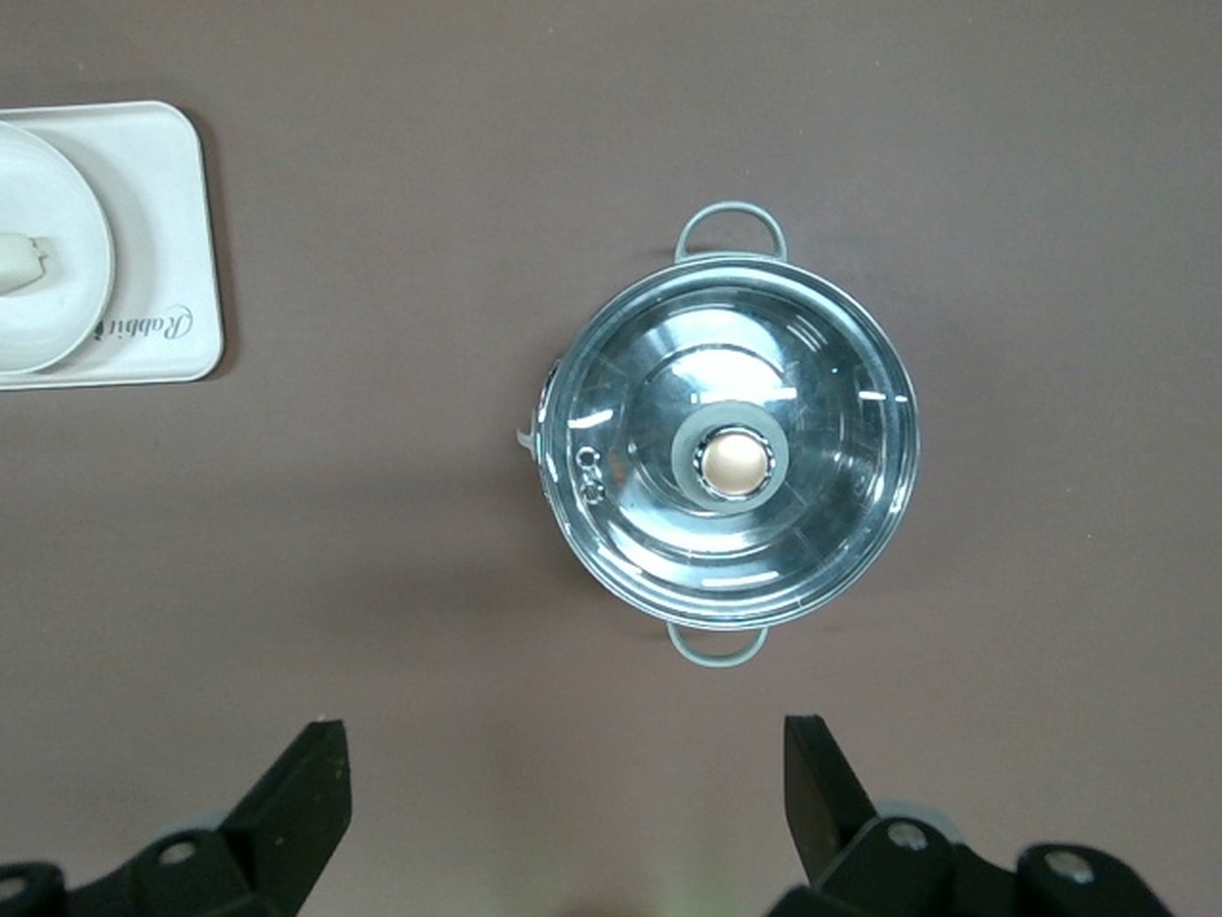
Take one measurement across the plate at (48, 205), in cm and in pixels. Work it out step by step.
Real size ≈ 17.0 cm
Edges: (57, 151), (57, 362)
Size in pixels = 362 - 151 = 211 px
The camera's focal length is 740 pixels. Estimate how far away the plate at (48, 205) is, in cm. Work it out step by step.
Distance = focal length * real size / size in pixels = 740 * 17.0 / 211 = 59.6 cm
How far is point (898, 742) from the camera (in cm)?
63.8
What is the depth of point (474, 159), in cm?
58.4
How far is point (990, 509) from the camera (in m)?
0.604
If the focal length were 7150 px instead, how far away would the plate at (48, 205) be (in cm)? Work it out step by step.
Distance = focal length * real size / size in pixels = 7150 * 17.0 / 211 = 576.1 cm
